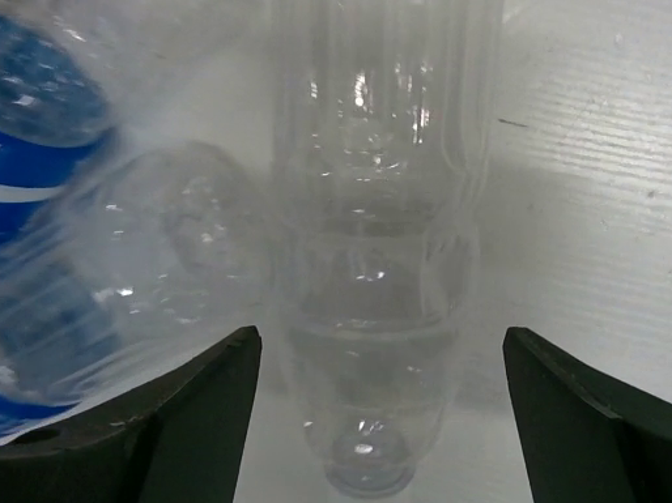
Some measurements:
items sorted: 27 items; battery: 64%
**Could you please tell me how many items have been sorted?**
27 items

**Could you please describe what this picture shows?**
Clear plastic bottles, with some blue labelling visible on the left, lie on a pale surface, and one of them is between the two dark fingers of a gripper.

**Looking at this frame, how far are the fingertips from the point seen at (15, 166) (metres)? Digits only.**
0.130

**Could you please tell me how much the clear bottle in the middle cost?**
I'm sorry, but I can't tell its price from the photo.

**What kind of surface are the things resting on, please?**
They are resting on a pale greyish surface with a few small dark marks.

